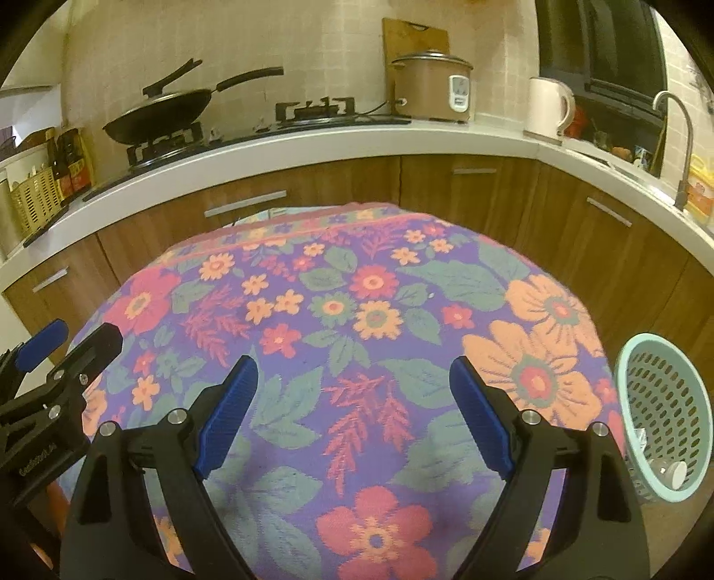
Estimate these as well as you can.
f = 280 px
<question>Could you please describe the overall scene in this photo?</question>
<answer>This is a wide-angle view of a kitchen with wood-fronted cabinets below a pale, curving countertop that holds cooking equipment. In the foreground, a purple cloth patterned with pink and orange flowers and green leaves is spread out beneath a black gripper with blue pads. A pale green perforated basket stands at the right.</answer>
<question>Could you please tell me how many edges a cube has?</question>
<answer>A cube has twelve edges.</answer>
<question>Need the farther of the point at <172, 435> and the point at <533, 327> from the camera.</question>
<answer>point at <533, 327></answer>
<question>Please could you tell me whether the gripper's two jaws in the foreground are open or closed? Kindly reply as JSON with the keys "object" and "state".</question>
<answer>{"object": "gripper jaws", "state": "open"}</answer>
<question>Between the flowered cloth @ <348, 321> and the point at <537, 149>, what's closest to the camera?</question>
<answer>flowered cloth @ <348, 321></answer>
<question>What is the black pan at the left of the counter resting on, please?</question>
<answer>The black pan is resting on a stove burner.</answer>
<question>In this picture, how far from the camera is the point at <257, 187> in m? Leave out the unit.</question>
<answer>0.413</answer>
